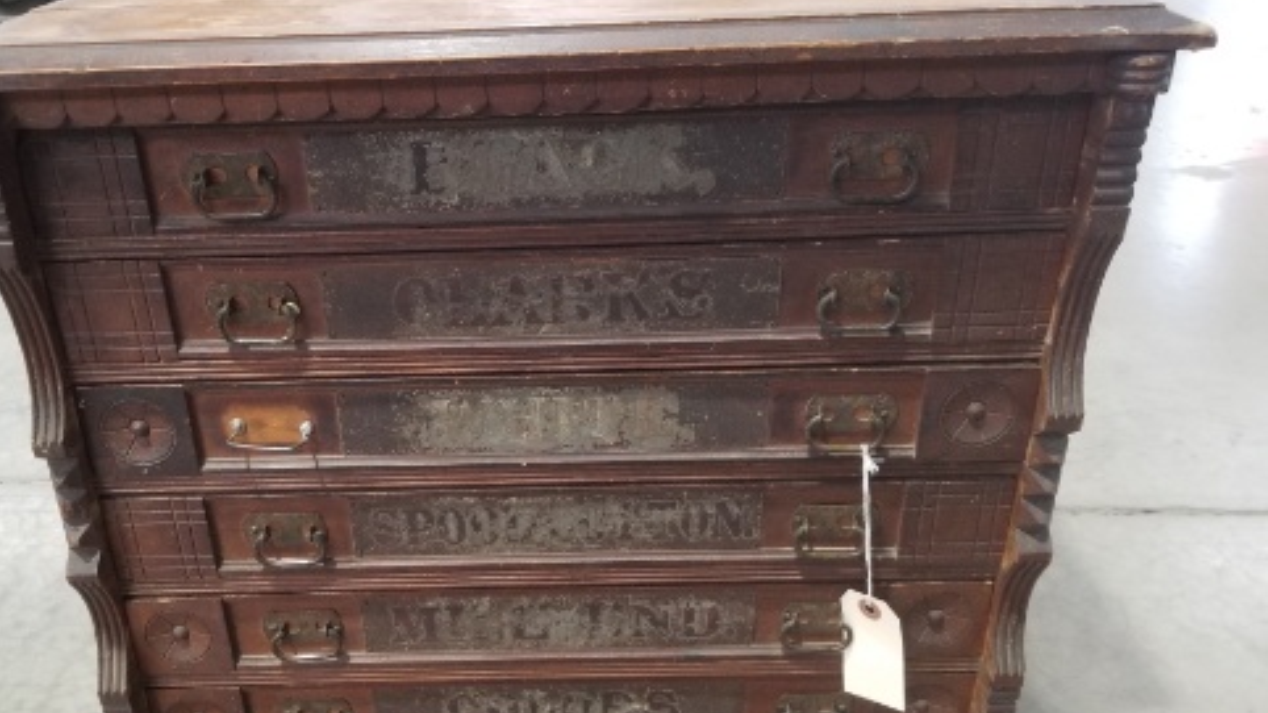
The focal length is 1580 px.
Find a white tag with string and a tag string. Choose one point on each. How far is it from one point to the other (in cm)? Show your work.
White tag with string: pixel (872, 624), depth: about 93.7 cm
Tag string: pixel (866, 514), depth: about 91.7 cm
Gap across the image: about 6.7 cm
Depth gap = 93.7 - 91.7 = 2.0 cm
Straight-line distance = sqrt(gap across the image^2 + depth gap^2) = sqrt(6.7^2 + 2.0^2) = 7.0 cm
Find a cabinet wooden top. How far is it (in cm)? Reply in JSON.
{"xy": [551, 9], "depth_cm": 86.3}
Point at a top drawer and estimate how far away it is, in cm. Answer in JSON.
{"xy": [564, 169], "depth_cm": 83.7}
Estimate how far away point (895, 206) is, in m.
0.843
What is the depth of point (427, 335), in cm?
88.3
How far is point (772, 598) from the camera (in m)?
0.967
